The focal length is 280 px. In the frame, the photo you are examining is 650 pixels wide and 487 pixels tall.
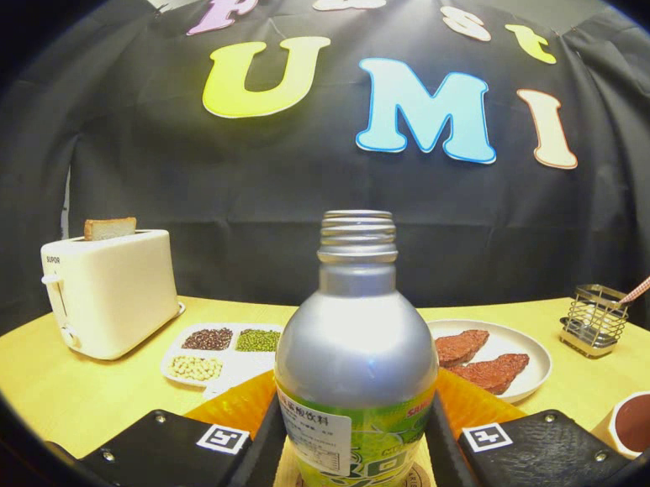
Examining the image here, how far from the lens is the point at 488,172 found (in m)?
0.521

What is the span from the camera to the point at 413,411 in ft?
0.255

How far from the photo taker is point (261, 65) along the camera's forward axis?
1.674 feet

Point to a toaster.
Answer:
(109,294)

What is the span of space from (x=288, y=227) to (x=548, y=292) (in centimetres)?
68.2

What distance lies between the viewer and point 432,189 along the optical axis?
528 millimetres

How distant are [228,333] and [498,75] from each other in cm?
90.2

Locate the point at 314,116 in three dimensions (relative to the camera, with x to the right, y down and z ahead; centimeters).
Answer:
(-3.0, -30.3, 51.8)

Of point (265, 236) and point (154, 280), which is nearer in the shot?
point (154, 280)

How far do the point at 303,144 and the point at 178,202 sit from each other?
0.986ft

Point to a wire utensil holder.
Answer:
(594, 318)

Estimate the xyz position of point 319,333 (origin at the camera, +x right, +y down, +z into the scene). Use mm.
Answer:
(-3, 34, 88)

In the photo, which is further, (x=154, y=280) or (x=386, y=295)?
(x=154, y=280)

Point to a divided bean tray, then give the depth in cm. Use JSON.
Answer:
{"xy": [223, 350], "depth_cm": 28.2}

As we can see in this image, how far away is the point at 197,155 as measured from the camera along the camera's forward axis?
528 mm

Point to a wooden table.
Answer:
(63, 390)

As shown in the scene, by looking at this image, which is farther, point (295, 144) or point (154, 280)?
point (295, 144)

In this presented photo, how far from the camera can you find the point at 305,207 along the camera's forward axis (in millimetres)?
537

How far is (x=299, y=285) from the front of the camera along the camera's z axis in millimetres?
551

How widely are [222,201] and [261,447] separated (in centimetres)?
53.9

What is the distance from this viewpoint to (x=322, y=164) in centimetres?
52.7
